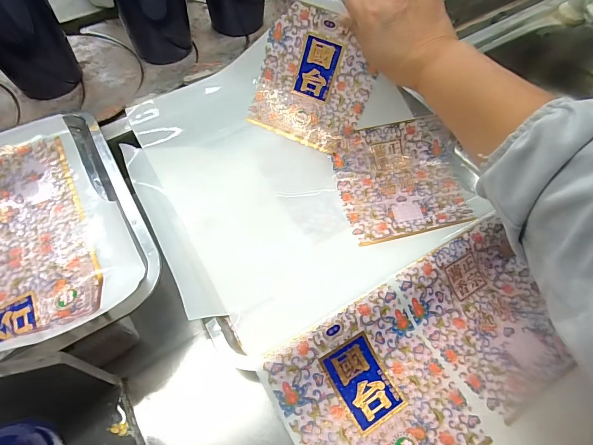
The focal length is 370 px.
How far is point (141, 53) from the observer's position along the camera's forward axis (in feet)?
1.592

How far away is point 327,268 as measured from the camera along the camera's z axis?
1.169 ft

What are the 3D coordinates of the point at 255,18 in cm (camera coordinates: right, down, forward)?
(-5.6, -27.8, 50.1)

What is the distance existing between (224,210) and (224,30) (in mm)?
291

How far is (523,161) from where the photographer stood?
25.2 centimetres

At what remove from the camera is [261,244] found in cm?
37.2

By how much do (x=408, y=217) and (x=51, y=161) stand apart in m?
0.375

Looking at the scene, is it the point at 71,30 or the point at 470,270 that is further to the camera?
the point at 71,30

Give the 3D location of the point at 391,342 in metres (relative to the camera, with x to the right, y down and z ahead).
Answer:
(0.083, 0.104, 0.323)

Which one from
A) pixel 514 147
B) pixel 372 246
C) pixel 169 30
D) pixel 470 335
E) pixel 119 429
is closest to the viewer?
pixel 514 147

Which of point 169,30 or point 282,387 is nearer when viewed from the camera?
point 282,387

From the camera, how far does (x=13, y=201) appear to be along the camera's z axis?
1.161 feet

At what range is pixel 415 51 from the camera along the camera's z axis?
0.325 m

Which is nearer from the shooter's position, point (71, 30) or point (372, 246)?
point (372, 246)

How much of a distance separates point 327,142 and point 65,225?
28.4 cm

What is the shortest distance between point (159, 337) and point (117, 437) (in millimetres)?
84

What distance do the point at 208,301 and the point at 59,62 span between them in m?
0.352

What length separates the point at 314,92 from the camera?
43.4 cm

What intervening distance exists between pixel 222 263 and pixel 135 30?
319 mm

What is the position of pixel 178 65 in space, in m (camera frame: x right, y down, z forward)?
(-0.159, -0.210, 0.493)

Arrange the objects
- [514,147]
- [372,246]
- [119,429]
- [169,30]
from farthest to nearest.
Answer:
[169,30]
[372,246]
[119,429]
[514,147]

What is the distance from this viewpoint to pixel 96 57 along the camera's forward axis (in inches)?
19.40

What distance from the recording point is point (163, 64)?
494 millimetres
